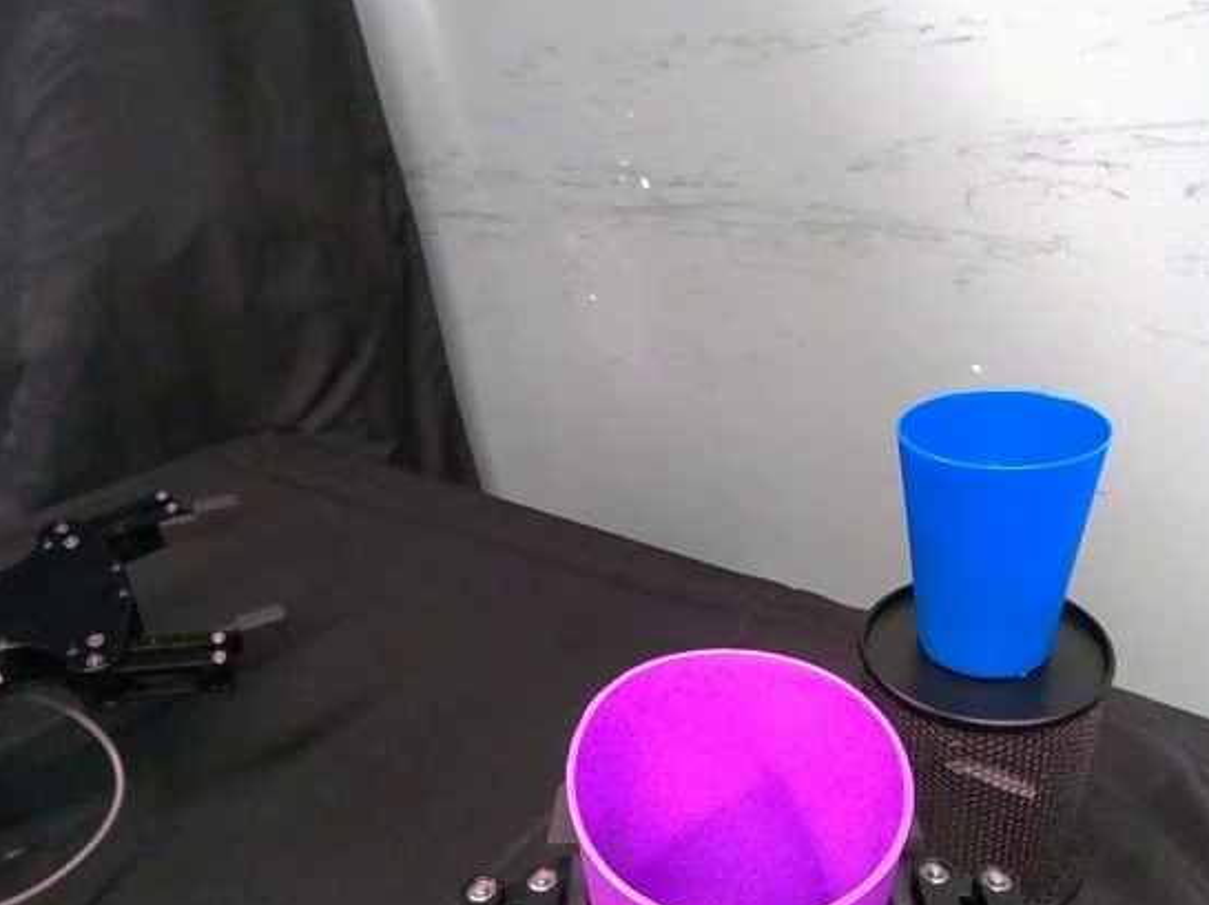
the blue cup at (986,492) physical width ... 5.2 centimetres.
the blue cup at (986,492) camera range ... 25.1 centimetres.
